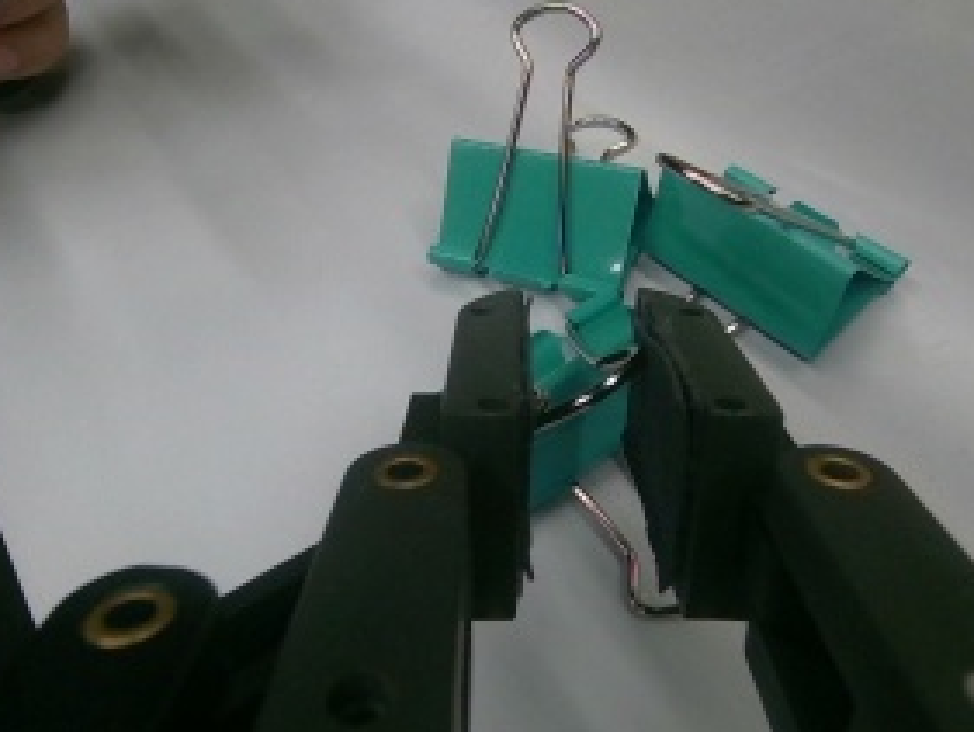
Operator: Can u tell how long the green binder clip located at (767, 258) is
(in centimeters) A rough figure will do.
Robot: 4 cm, roughly.
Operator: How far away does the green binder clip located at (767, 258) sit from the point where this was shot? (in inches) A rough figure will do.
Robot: Estimated at 5 in.
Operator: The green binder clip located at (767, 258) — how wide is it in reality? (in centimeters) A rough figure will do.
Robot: Best guess: 2 cm.
